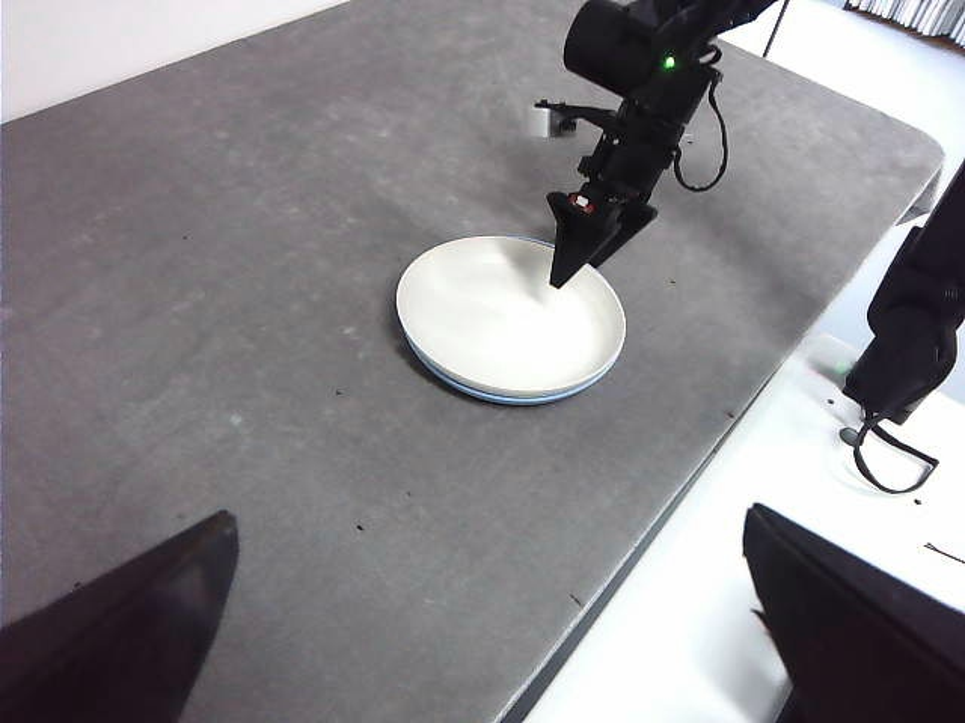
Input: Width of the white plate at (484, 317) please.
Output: The width across the white plate at (484, 317) works out to 19.7 cm.
